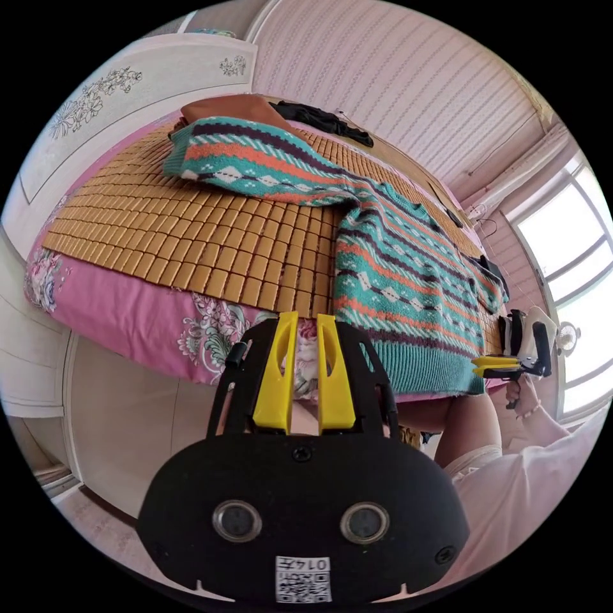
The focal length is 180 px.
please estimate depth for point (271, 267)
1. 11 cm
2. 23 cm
2
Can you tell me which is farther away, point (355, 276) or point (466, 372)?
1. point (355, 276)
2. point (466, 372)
2
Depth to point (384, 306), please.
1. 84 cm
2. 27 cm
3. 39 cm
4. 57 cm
2
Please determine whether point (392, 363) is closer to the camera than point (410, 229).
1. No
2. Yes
2
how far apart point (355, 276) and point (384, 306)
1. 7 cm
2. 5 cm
1
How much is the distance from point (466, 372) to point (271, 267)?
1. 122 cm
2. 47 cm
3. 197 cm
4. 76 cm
2
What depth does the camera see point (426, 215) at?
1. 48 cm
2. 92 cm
1
